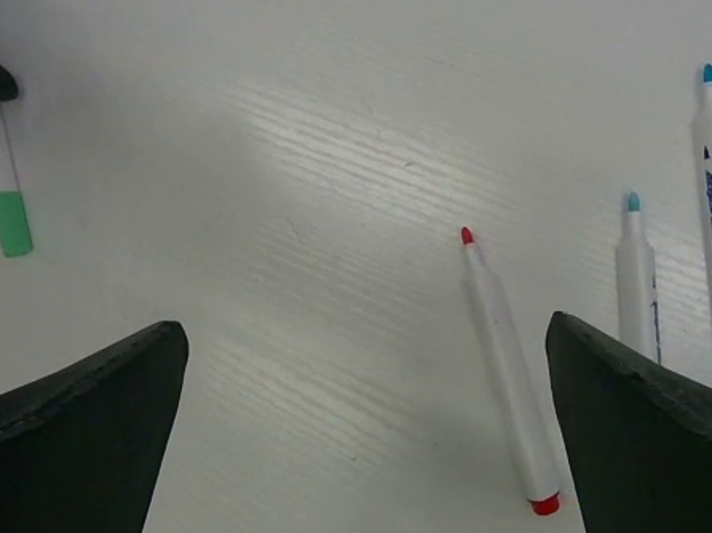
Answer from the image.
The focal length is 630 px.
### What's the distance from my viewpoint to the red-tipped pen at pixel (506, 377)? Tell me briefly.
Estimated at 24.3cm.

### What distance is the surface at (74, 319) from the camera at? Tell me briefly.
Maybe 29.7cm.

### Could you tell me how far apart the red-tipped pen at pixel (506, 377) and the surface at (324, 500) really are? Tell me briefly.
Roughly 9.1cm.

### How far back from the lens is the surface at (310, 163)? Tell me briefly.
It's about 26.9cm away.

### Give me the range from the camera to the surface at (313, 473). Tell me briefly.
The camera is 26.4cm from the surface at (313, 473).

### How far is the surface at (107, 401) away from the surface at (313, 473)? Tell me briefly.
About 16.7cm apart.

### Camera-to-surface at (569, 153) range? Tell me briefly.
It's roughly 24.1cm from the lens.

### I'd like the distance from the camera to the surface at (107, 401). Tell me briefly.
It's about 11.1cm away.

